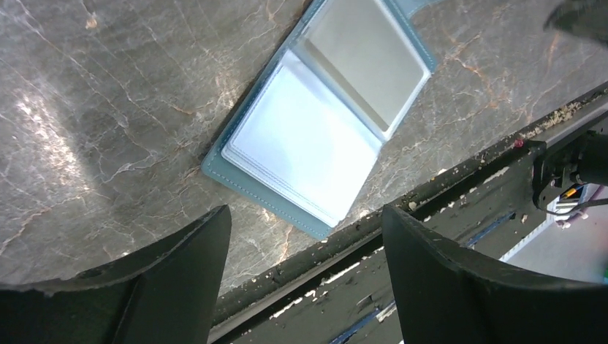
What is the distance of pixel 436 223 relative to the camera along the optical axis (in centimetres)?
29.2

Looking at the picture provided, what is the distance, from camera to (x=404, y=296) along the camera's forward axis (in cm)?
11.4

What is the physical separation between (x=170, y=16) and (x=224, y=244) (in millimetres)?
109

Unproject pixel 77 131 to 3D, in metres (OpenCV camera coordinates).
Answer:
(-0.102, -0.018, 0.142)

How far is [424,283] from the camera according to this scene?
0.310 ft

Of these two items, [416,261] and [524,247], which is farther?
[524,247]

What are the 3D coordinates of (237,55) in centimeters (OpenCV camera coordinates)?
(-3.5, -6.2, 16.9)

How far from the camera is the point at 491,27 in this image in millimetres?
266

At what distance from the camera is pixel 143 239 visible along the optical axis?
6.58 inches

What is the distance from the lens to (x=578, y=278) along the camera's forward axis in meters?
0.528

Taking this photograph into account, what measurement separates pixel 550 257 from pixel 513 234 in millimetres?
143

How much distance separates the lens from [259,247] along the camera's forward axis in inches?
8.01

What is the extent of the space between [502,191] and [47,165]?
1.258 feet

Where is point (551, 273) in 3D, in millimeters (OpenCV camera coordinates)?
(371, 153, 462)

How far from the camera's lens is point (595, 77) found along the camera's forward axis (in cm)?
38.8

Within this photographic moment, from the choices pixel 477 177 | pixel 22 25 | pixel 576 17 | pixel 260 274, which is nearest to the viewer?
pixel 22 25

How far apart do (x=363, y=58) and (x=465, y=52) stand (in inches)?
4.63

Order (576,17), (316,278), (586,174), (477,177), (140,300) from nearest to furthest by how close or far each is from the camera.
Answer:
(140,300), (576,17), (316,278), (477,177), (586,174)

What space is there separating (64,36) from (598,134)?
534mm

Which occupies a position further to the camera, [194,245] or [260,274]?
[260,274]

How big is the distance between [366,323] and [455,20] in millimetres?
259

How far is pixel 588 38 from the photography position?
0.163m

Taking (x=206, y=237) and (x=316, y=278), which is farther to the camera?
(x=316, y=278)
